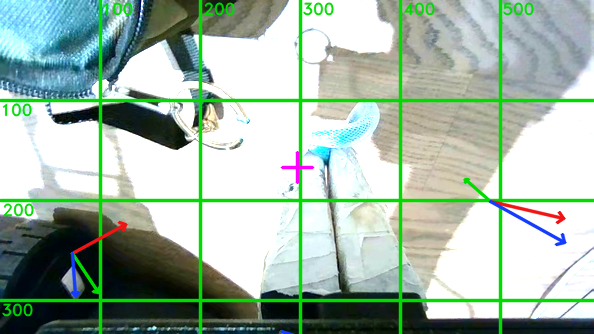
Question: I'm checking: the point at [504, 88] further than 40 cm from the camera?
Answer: no

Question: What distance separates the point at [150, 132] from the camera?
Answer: 21.8 cm

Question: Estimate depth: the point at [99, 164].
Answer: 35.2 cm

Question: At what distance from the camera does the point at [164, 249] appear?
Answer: 43.2 cm

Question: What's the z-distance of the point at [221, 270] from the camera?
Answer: 44.8 cm

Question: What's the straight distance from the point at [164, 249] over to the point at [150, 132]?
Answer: 27.2 cm

